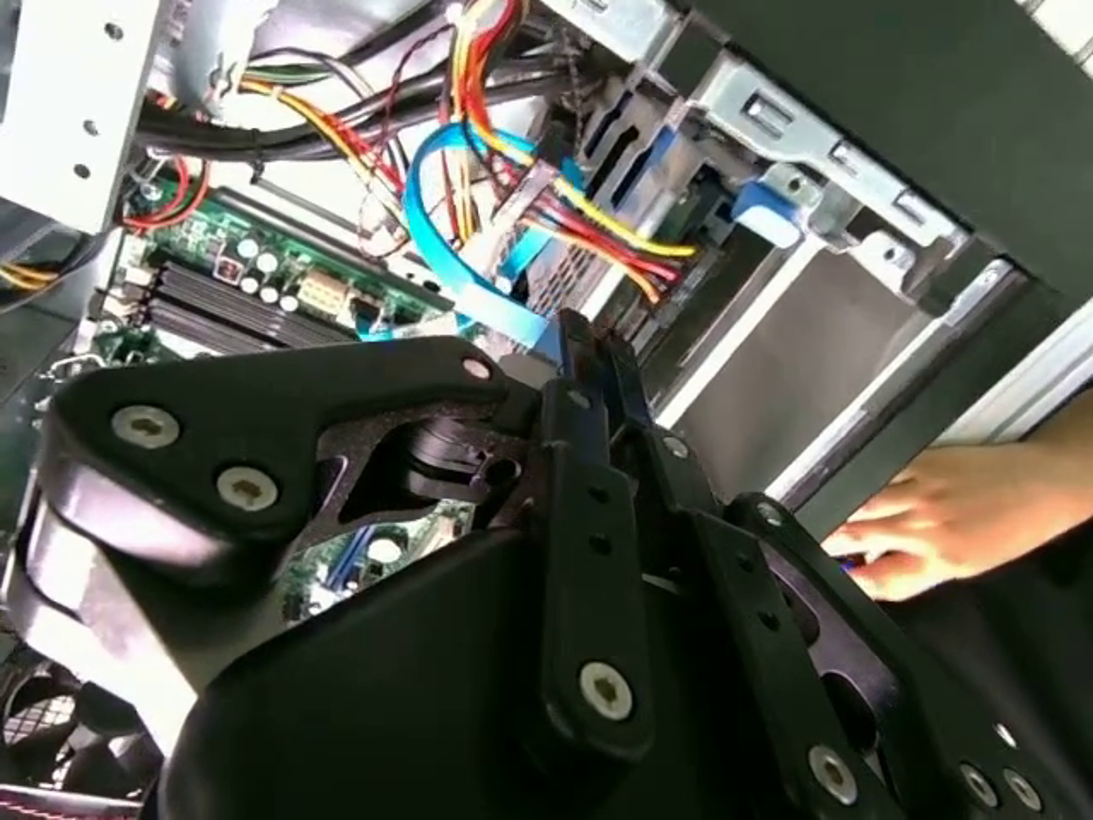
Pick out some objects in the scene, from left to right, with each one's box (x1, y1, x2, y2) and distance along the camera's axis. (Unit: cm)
1. black cooling fan: [0, 658, 162, 798]; 31.8 cm
2. black cable: [137, 58, 567, 162]; 23.2 cm
3. green motherboard: [150, 191, 447, 325]; 30.2 cm
4. multicolored power cable: [241, 80, 405, 222]; 23.5 cm
5. black cable: [251, 0, 447, 67]; 27.5 cm
6. multicolored power cable: [453, 0, 695, 302]; 16.4 cm

